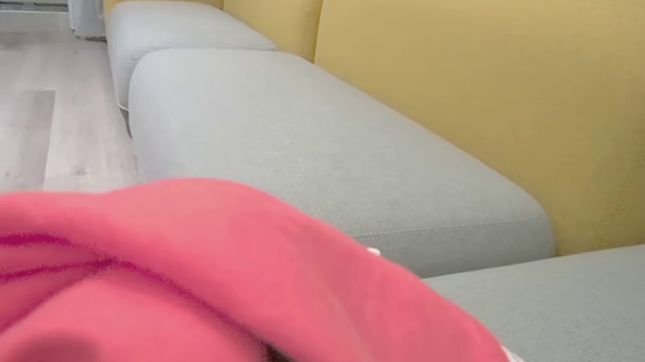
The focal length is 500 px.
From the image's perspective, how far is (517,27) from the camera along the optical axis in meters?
0.934

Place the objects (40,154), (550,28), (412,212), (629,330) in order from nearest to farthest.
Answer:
(629,330)
(412,212)
(550,28)
(40,154)

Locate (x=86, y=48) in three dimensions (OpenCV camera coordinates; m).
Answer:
(-1.357, -0.768, 2.735)

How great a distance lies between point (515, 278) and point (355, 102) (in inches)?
24.49

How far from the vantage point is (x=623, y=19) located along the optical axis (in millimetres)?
788

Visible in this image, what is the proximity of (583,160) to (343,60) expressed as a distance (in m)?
0.825

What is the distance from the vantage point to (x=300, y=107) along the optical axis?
104.7 centimetres

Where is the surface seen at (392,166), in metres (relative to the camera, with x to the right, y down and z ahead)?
(0.111, -0.023, 0.850)

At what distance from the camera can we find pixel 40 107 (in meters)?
1.844

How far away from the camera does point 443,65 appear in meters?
1.108

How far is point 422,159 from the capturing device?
2.933 feet

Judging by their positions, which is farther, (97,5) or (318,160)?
(97,5)

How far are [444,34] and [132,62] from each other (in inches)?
38.52

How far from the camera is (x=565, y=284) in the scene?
0.606m

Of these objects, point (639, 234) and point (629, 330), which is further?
point (639, 234)

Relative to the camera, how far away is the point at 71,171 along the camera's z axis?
55.63 inches

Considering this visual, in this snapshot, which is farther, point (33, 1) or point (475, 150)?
point (33, 1)

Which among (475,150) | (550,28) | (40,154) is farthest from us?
(40,154)

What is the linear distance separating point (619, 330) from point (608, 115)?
0.367m

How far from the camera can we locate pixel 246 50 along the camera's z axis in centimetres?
149.1

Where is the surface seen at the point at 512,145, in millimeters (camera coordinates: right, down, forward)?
(327, -63, 943)

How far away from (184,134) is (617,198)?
0.690m

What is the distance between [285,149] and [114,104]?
1393 millimetres
